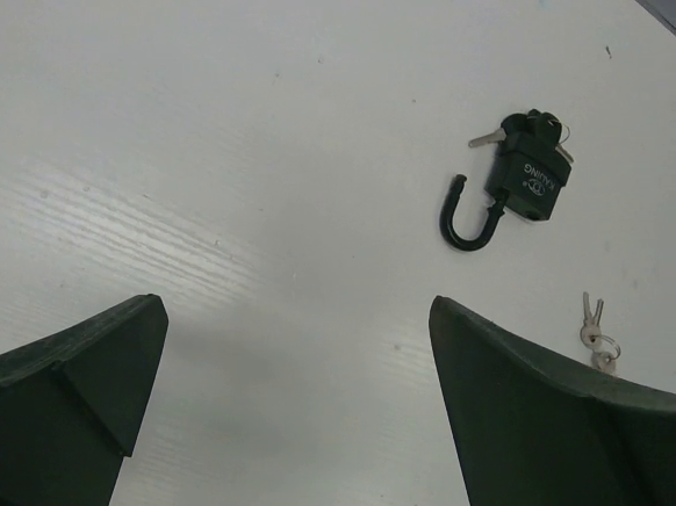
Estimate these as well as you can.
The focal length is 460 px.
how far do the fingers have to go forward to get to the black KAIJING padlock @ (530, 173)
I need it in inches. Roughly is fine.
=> around 7 inches
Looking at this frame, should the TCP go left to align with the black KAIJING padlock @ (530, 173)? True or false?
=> false
